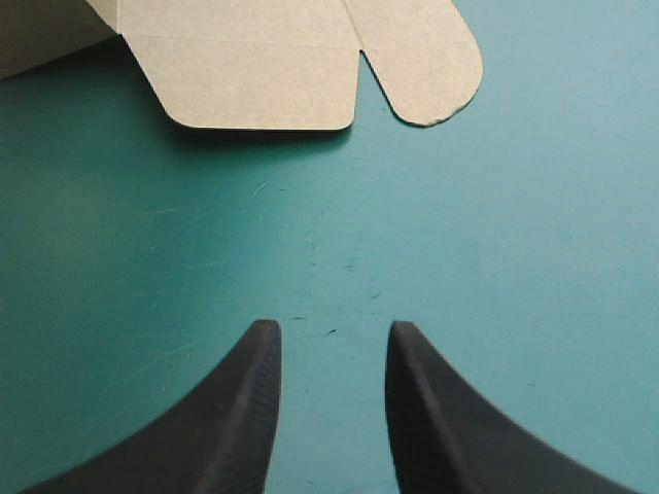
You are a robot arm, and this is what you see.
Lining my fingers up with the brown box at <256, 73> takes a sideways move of 5.4 cm left.
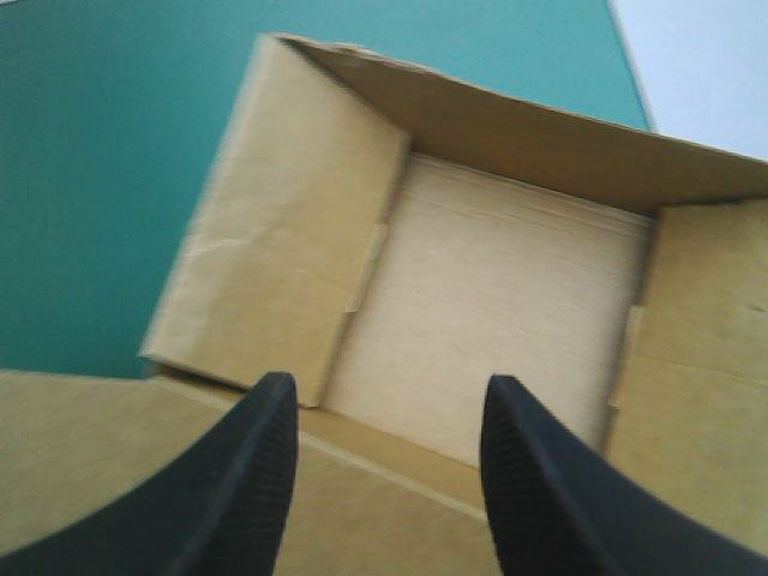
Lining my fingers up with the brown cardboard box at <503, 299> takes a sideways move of 7.3 cm right.
